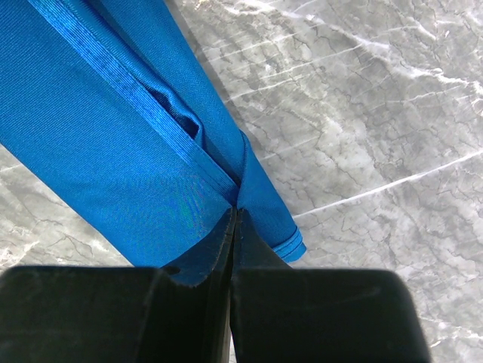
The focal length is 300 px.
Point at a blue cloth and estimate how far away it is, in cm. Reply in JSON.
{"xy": [113, 113], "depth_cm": 12.6}
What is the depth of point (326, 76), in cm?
14.5
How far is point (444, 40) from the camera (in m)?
0.146
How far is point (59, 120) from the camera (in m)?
0.125
